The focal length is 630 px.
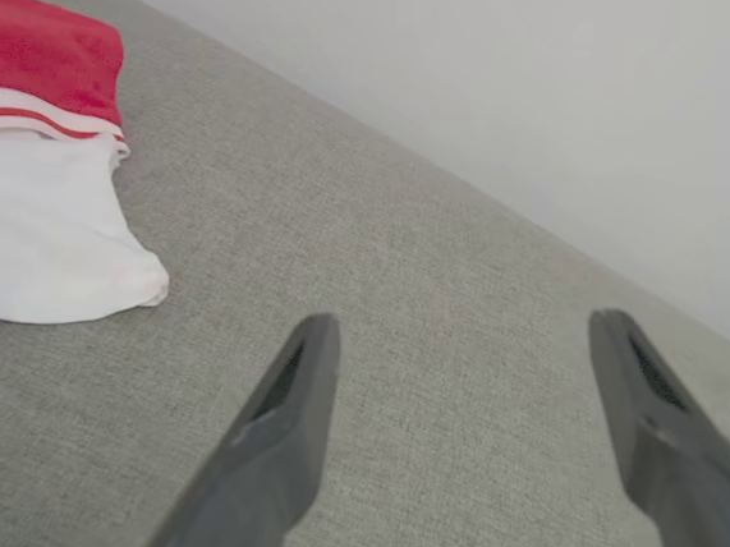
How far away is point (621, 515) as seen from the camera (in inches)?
11.01

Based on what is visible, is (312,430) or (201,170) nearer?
(312,430)

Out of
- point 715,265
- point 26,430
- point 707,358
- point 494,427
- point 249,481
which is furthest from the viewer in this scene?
point 715,265

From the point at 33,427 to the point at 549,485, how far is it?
0.651ft

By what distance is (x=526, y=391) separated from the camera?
12.28 inches

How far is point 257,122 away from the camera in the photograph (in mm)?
396

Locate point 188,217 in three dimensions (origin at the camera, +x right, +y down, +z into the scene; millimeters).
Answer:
(-80, -26, 305)

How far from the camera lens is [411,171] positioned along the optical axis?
0.439 meters

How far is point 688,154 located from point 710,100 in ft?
0.186

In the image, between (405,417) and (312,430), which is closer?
(312,430)

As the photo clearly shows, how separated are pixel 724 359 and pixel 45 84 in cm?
44.3

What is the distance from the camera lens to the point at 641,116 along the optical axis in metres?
0.553

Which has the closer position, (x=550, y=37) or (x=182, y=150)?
(x=182, y=150)

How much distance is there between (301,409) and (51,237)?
0.192 meters

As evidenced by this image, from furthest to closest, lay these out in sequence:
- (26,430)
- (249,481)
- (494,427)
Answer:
(494,427) → (26,430) → (249,481)

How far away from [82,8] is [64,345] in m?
0.273

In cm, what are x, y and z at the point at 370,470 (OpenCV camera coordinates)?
(0.3, 7.5, 24.6)

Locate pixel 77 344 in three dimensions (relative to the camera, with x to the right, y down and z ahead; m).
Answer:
(-0.099, 0.025, 0.238)

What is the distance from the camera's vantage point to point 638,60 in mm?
524

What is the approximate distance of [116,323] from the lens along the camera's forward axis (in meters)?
0.250

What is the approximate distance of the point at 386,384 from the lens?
0.277 metres

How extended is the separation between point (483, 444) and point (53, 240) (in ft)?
0.617

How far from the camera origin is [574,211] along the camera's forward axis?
0.623m
